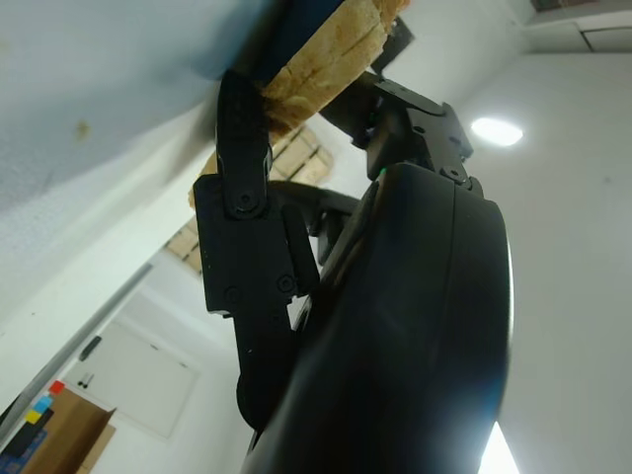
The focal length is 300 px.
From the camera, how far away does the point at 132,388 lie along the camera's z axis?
2471 mm

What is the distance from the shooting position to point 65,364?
91.5 centimetres

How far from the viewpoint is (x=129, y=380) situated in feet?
8.17
